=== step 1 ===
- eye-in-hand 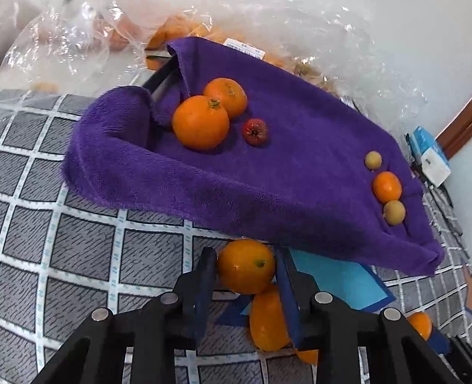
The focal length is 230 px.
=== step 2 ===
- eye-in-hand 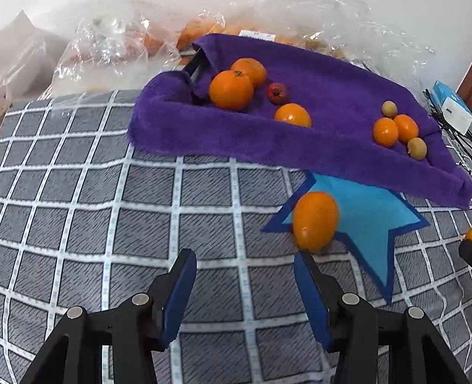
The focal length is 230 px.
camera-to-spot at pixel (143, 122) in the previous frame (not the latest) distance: 14.3 centimeters
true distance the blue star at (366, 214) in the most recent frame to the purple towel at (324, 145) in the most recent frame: 6.9 centimeters
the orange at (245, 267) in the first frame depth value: 10.7 centimeters
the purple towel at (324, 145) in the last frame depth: 16.9 centimeters
